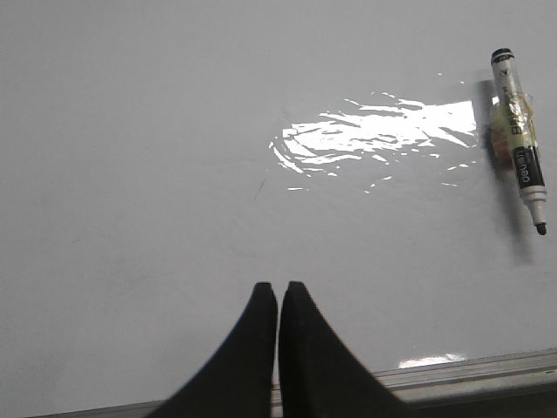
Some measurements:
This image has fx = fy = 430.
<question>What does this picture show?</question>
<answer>It shows a dark two-fingered gripper in front of a shiny white board with a marker on its right side.</answer>
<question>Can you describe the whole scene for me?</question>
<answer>A glossy white board fills most of the view, with a bright patch of light reflecting off its surface and a metal-looking edge along the bottom. A white and black marker is on the right side, tip pointing down, with something yellowish and reddish partly hidden behind it. Two dark gripper fingers reach up from the bottom of the frame.</answer>
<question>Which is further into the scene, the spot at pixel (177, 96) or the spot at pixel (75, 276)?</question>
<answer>The spot at pixel (177, 96).</answer>
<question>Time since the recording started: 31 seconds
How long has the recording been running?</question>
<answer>It has been running for 31 seconds.</answer>
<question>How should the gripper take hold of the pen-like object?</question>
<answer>Gently, around the middle of its barrel.</answer>
